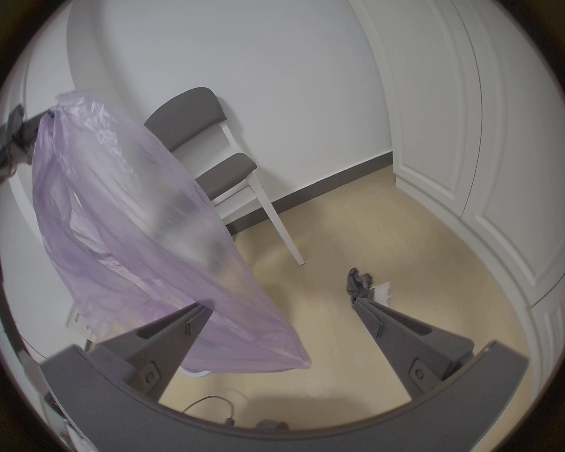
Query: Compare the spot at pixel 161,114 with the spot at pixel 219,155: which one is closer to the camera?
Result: the spot at pixel 161,114
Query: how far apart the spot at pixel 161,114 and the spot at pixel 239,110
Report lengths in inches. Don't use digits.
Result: fourteen inches
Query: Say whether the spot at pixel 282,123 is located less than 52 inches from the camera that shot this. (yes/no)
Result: yes
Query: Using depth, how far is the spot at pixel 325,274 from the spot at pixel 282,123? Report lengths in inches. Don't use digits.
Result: twenty-seven inches
